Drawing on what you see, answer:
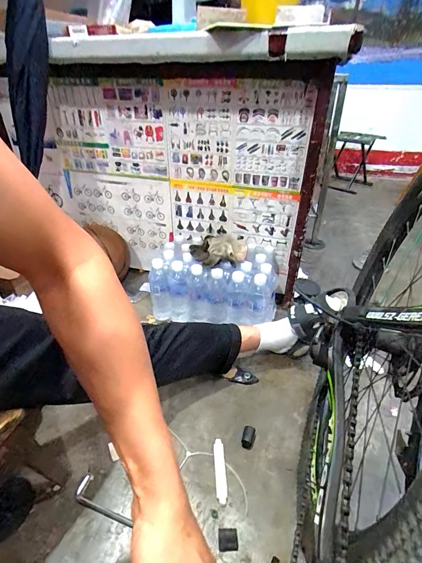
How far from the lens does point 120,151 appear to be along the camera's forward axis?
3.335 feet

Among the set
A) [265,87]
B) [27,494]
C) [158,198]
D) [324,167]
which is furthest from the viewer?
[324,167]

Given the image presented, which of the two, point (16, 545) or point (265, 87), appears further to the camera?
point (265, 87)

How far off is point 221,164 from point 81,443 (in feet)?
2.726

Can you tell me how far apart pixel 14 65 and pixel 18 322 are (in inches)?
28.49

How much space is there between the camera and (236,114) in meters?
0.851

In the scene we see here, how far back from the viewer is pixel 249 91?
2.664ft

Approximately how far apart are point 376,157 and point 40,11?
248.3 centimetres

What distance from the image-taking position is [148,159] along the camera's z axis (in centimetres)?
100.3

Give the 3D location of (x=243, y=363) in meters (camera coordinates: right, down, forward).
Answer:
(0.091, 0.231, 0.881)

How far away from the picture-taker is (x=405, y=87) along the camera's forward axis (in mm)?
2213

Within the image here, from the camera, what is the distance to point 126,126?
968 millimetres

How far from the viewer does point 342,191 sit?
7.494 feet

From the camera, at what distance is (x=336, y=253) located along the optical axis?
1442 millimetres

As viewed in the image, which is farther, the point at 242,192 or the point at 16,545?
the point at 242,192

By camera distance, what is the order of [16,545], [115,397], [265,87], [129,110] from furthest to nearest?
[129,110] → [265,87] → [16,545] → [115,397]

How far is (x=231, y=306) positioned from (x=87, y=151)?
0.714m

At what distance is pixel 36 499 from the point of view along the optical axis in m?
0.610

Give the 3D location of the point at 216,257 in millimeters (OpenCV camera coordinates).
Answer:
(17, -68, 894)

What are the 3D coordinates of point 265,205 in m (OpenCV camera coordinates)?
(0.172, -0.241, 0.985)

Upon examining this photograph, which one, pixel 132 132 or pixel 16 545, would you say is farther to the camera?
pixel 132 132

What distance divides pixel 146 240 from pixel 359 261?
923 mm

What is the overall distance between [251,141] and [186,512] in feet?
2.859
